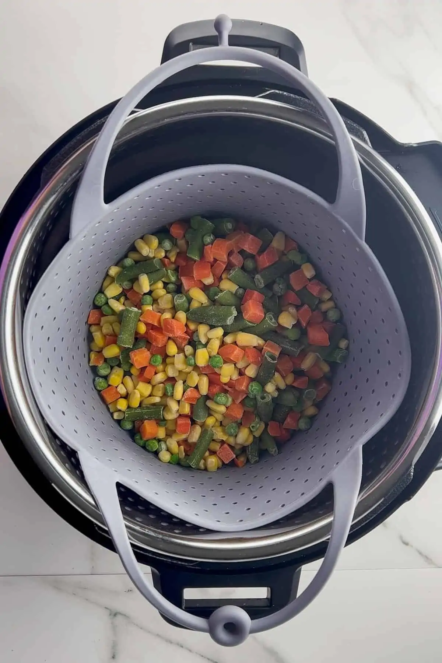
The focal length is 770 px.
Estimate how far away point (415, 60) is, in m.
0.58
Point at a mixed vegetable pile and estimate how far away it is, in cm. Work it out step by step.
Location: (214, 341)
Opposite edges: (95, 381), (334, 304)
Size in pixels = sqrt((334 - 95)^2 + (381 - 304)^2) = 251 px
Real size ≈ 15.8 cm
Depth = focal length * real size / size in pixels = 770 * 15.8 / 251 = 48.5 cm
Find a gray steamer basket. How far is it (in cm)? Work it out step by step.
Location: (307, 449)
Opposite edges: (218, 22), (237, 639)
Size in pixels = sqrt((237 - 218)^2 + (639 - 22)^2) = 617 px
Real size ≈ 33.8 cm
Depth = focal length * real size / size in pixels = 770 * 33.8 / 617 = 42.2 cm
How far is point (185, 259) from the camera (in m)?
0.49
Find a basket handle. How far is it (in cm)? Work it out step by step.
Location: (223, 52)
Opposite edges: (98, 137), (346, 131)
Size in pixels = sqrt((346 - 98)^2 + (137 - 131)^2) = 248 px
Real size ≈ 11.8 cm
Depth = focal length * real size / size in pixels = 770 * 11.8 / 248 = 36.6 cm
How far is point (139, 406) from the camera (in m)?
0.48
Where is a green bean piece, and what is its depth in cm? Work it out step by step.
Location: (213, 315)
Opposite edges: (187, 315), (236, 315)
Size in pixels = 236 - 187 = 49 px
Real size ≈ 3.0 cm
Depth = focal length * real size / size in pixels = 770 * 3.0 / 49 = 47.1 cm
